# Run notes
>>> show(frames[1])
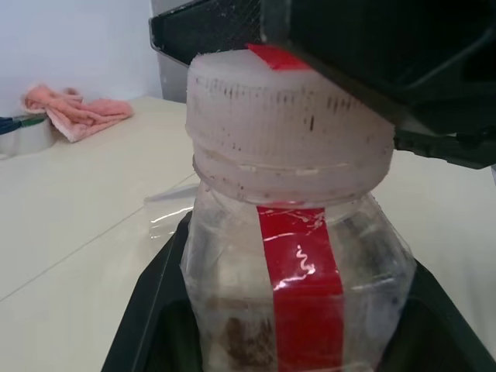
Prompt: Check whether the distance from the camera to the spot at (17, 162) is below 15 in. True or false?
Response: false

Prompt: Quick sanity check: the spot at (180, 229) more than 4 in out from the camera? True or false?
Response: false

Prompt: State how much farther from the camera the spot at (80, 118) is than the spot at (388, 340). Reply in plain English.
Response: The depth gap between the spot at (388, 340) and the farther spot at (80, 118) is 19.9 in.

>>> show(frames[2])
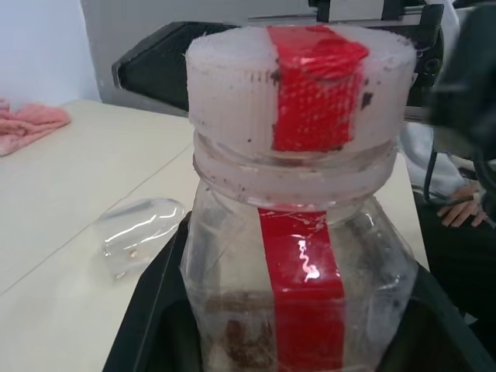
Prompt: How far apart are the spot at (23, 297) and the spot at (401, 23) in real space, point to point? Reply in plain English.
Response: A string stretched from the spot at (23, 297) to the spot at (401, 23) would measure 13.7 in.

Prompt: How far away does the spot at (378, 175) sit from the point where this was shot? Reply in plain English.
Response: The range from the camera to the spot at (378, 175) is 2.5 in.

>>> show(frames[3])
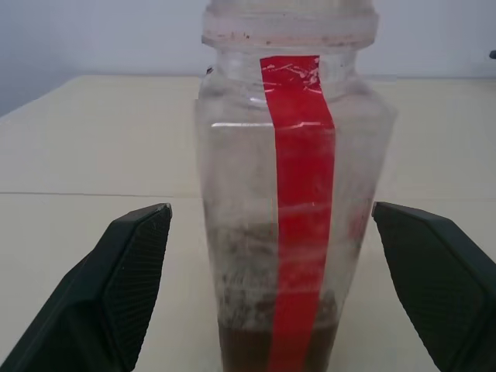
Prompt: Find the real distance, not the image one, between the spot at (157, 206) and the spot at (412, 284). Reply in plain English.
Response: The Euclidean distance from the spot at (157, 206) to the spot at (412, 284) measures 2.9 in.

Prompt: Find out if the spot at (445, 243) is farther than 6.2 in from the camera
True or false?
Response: false

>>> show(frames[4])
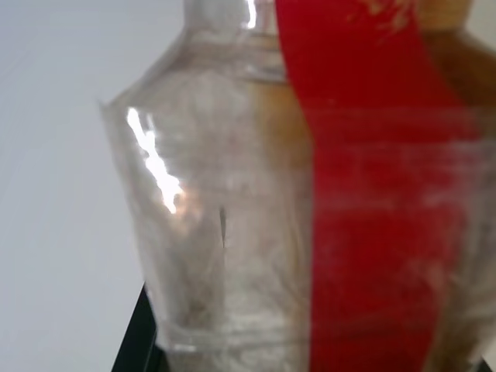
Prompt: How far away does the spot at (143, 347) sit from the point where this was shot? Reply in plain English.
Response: The distance between the lens and the spot at (143, 347) is 2.5 in.

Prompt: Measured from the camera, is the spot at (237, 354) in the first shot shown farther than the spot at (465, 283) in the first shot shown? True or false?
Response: false

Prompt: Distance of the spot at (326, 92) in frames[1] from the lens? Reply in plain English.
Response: The z-distance from the camera to the spot at (326, 92) in frames[1] is 2.2 in.

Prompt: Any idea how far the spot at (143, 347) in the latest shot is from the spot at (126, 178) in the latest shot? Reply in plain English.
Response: The 3D distance between the spot at (143, 347) in the latest shot and the spot at (126, 178) in the latest shot comes to 5.8 in.

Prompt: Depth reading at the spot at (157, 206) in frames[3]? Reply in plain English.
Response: The camera is separated from the spot at (157, 206) in frames[3] by 3.9 in.

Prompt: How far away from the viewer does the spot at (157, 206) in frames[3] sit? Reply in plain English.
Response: Looking through the camera, the spot at (157, 206) in frames[3] is about 3.7 in away.

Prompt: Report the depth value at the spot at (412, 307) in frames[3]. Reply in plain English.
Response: In camera coordinates, the spot at (412, 307) in frames[3] has a depth of 3.0 in.

